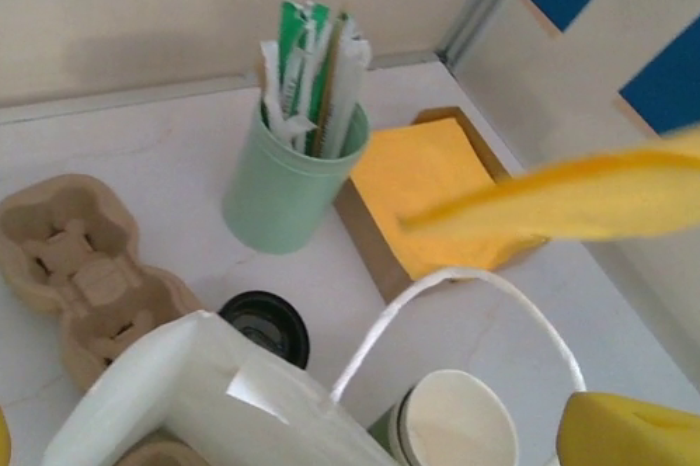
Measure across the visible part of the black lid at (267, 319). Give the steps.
True span ≈ 8.0 cm
Opposite edges: (231, 299), (309, 344)
Apparent span = √((309 − 231)² + (344 − 299)²) = 90 px
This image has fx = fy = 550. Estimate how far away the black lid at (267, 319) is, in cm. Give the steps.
Distance from the camera = focal length × true span / apparent span = 550 × 8.0 / 90 = 48.9 cm
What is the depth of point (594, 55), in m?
0.716
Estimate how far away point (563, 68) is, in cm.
75.7
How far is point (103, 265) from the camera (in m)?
0.437
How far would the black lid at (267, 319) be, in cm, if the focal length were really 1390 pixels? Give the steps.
Distance from the camera = focal length × true span / apparent span = 1390 × 8.0 / 90 = 123.6 cm
